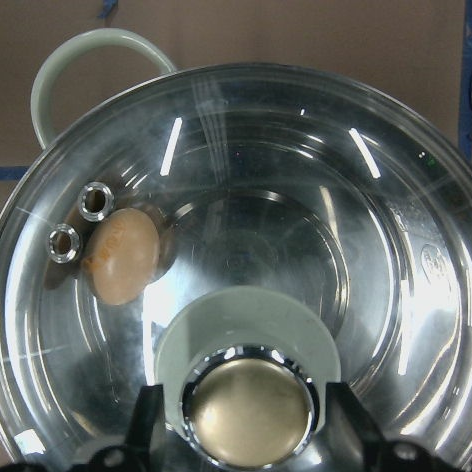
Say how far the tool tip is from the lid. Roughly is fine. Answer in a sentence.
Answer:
The straight-line distance between the gripper tips and the lid is 14 cm.
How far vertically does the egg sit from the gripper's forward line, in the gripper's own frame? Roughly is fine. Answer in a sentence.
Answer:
The TCP, moving up or down in the tool frame to center on the egg, needs to go 4 cm up.
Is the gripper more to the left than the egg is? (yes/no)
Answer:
no
